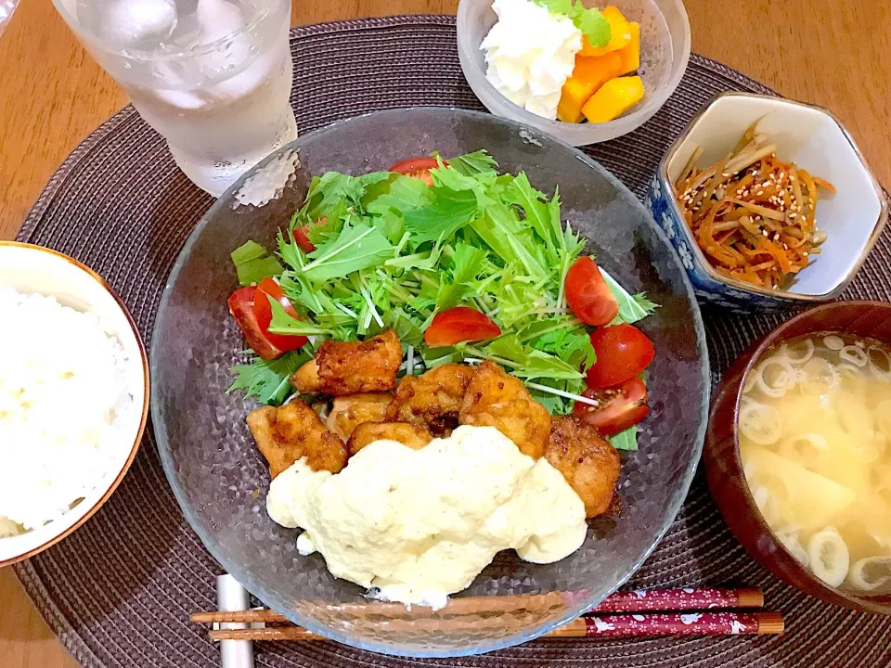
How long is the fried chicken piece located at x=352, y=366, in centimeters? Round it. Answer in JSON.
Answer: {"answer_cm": 5}
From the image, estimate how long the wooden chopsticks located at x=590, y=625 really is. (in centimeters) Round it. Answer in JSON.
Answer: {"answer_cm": 24}
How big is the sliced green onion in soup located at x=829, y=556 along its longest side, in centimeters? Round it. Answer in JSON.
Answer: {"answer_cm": 2}
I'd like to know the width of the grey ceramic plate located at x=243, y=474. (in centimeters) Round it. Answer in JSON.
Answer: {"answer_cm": 23}
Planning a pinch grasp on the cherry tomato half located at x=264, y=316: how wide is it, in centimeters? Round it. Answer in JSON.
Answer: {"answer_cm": 2}
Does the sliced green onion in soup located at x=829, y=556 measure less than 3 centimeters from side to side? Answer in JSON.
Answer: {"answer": true}
